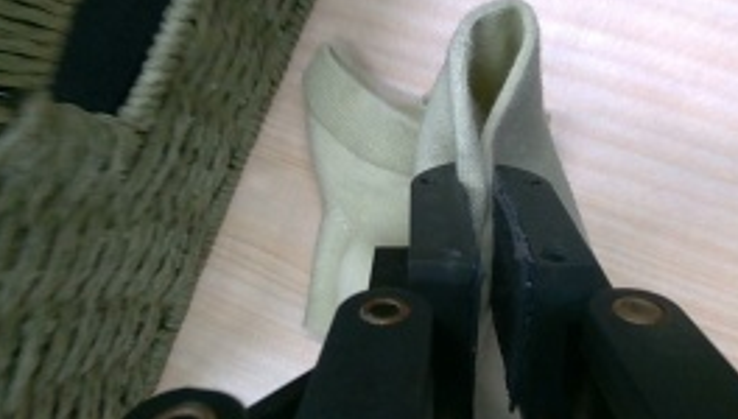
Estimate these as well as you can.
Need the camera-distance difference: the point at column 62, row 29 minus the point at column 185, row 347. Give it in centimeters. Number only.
-9.9
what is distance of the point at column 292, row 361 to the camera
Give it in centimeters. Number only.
20.6
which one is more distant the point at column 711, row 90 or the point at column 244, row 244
point at column 244, row 244
